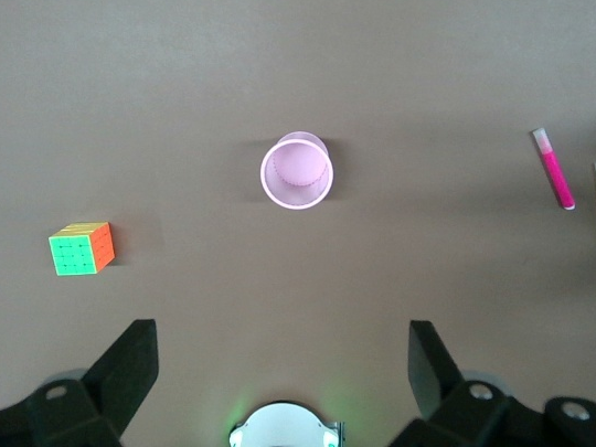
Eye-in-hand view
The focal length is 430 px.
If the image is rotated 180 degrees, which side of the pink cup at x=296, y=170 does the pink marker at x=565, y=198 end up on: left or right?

left

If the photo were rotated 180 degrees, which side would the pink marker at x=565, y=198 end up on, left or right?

left

